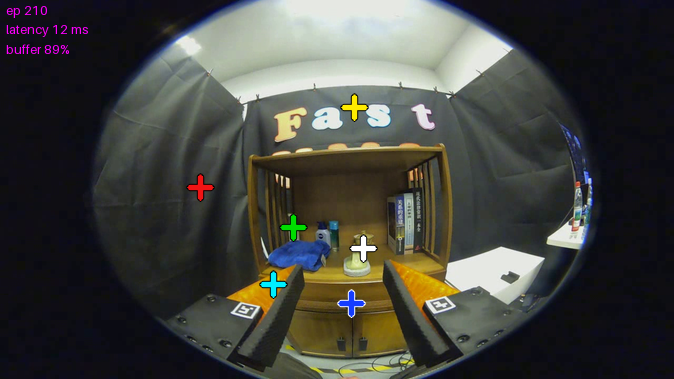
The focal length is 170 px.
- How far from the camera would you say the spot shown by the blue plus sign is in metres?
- 0.392 meters from the camera.
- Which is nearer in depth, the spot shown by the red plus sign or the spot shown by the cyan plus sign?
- Looks like the spot shown by the cyan plus sign.
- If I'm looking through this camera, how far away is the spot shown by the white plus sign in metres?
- The spot shown by the white plus sign sits about 0.687 meters away.
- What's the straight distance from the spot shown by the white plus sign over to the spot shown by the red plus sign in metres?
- That's roughly 0.976 meters.
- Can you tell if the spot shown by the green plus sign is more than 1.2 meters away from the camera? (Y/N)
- N
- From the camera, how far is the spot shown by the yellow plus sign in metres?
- 1.265 meters from the camera.
